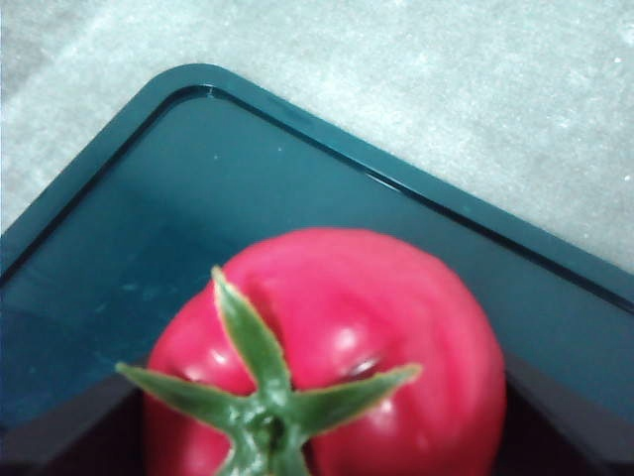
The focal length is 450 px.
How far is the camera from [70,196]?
0.543 ft

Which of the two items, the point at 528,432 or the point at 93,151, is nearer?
the point at 528,432

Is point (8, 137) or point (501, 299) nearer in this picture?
point (501, 299)

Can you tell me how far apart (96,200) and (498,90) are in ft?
0.54

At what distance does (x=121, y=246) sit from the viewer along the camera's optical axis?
0.526ft

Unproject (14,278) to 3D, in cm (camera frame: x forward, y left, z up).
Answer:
(15.6, 10.8, -1.4)

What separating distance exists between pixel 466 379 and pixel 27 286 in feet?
0.49

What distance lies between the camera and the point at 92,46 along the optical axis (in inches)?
7.93

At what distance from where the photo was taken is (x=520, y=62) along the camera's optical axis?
191 mm

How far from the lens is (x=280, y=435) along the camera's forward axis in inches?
2.55

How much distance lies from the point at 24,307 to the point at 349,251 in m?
0.13

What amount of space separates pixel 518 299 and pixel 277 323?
0.11m

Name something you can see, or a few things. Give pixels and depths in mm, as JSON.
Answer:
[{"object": "tray", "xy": [118, 227], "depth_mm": 163}, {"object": "tomato", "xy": [336, 336], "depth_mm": 67}]

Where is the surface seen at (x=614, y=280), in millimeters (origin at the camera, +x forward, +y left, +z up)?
(148, -95, -14)

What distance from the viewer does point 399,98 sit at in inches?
7.30

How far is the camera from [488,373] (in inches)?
3.00

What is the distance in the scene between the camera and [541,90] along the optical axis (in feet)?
0.61

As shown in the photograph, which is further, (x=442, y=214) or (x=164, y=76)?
(x=164, y=76)
